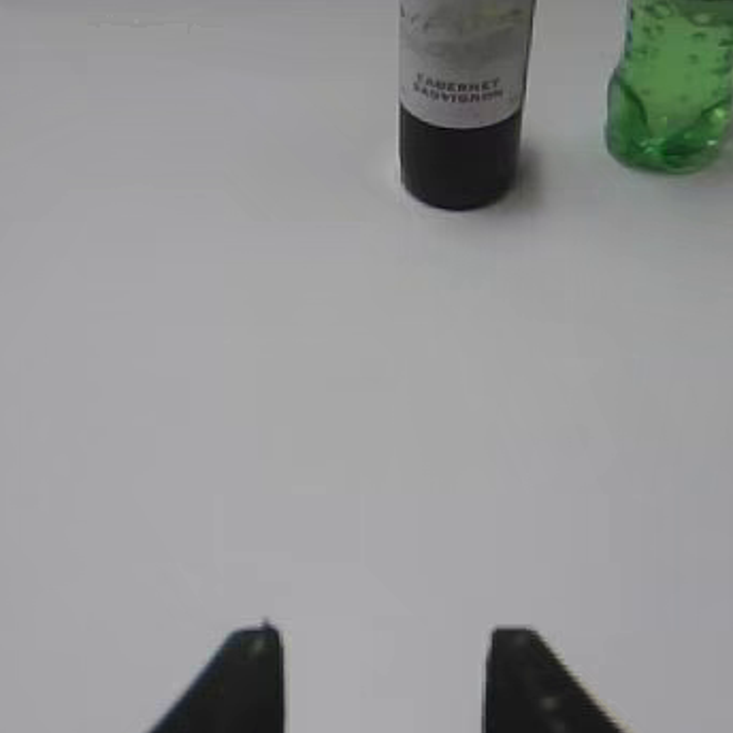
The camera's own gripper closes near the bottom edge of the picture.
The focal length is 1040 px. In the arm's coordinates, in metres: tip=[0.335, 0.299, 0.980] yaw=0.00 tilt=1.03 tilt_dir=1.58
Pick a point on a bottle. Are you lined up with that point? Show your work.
Bottle: at (467, 1)
Going straight down, the gripper lands: below the picture
Gap right in the picture ≈ 0.038 m
Gap up in the picture ≈ 0.397 m
Picture right, in the arm's axes = (cos(yaw), sin(yaw)) = (cos(0.00), sin(0.00)) = (1.000, 0.000)
Picture up, in the arm's axes = (-sin(yaw), cos(yaw)) = (0.000, 1.000)
Move = gap right × picture right + gap up × picture up = 0.038 × (1.000, 0.000) + 0.397 × (0.000, 1.000) = (0.038, 0.397) m
Goal = tip + move = (0.335, 0.299) + (0.038, 0.397) = (0.373, 0.696) m
Distance to move = √(0.038² + 0.397²) = 0.399 m
Lined up (within 0.02 m)? 0.399 ≥ 0.02, so no
